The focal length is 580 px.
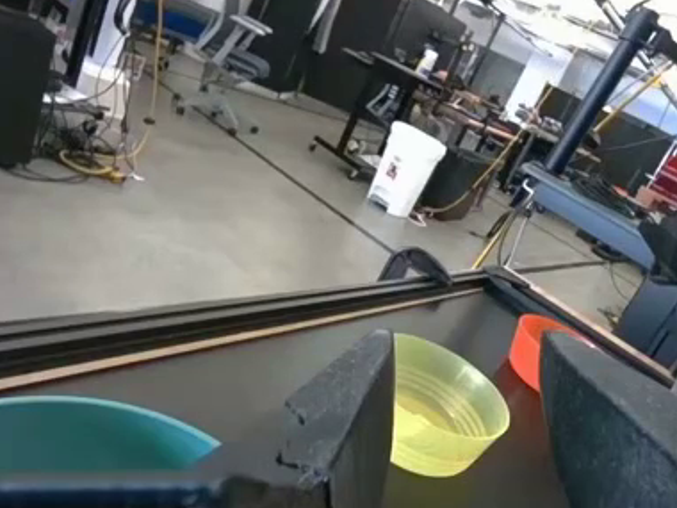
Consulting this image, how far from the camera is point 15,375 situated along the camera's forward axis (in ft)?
1.141

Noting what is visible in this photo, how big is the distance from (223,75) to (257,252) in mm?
2896

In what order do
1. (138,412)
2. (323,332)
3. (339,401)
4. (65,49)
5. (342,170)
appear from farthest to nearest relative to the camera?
1. (342,170)
2. (65,49)
3. (323,332)
4. (138,412)
5. (339,401)

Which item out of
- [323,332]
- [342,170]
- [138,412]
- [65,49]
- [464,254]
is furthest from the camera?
[342,170]

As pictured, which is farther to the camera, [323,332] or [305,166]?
[305,166]

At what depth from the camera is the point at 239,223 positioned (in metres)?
3.087

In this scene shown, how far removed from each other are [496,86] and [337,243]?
8.285 ft

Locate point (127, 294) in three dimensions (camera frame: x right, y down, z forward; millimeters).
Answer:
(-722, 142, 2115)

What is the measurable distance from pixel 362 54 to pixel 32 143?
293.6 cm

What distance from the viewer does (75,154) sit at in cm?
305.2

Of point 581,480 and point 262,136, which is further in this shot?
point 262,136

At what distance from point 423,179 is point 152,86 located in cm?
206.4

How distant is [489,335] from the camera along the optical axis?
664 mm

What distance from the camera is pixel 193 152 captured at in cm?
383.1

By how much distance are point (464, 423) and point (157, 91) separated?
4783 millimetres

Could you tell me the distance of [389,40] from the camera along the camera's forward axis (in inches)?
191.23

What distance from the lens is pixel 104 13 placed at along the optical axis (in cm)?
325.6

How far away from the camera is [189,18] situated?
4613 mm

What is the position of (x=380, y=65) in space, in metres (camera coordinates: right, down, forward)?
(0.361, -1.579, 4.823)

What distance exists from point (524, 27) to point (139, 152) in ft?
10.778

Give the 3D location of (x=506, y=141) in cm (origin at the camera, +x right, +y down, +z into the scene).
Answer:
(149.3, -99.3, 496.3)

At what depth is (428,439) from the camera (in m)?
0.373

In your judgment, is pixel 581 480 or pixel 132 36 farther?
pixel 132 36
